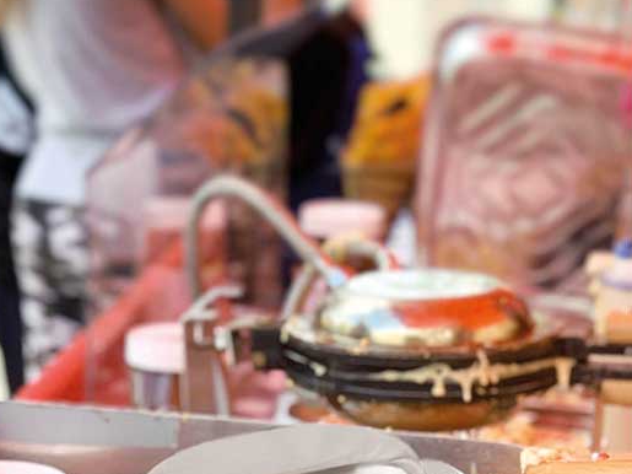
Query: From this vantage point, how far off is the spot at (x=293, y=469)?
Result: 48.4 inches
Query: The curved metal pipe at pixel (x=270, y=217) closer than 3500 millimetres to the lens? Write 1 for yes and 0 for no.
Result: 1
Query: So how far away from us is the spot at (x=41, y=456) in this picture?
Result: 56.0 inches
